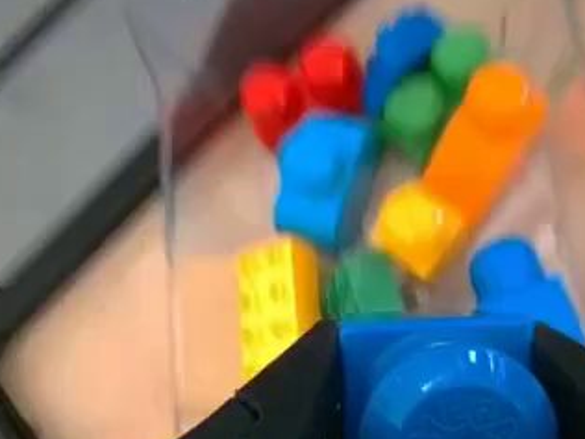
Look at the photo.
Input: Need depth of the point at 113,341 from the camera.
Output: 33.2 centimetres
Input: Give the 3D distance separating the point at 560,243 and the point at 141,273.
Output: 21.8 centimetres
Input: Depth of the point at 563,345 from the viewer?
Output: 8.7 centimetres
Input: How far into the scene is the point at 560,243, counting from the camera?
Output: 26.9 centimetres
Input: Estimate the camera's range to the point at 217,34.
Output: 35.2 centimetres
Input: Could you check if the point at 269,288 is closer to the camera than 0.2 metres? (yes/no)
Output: no
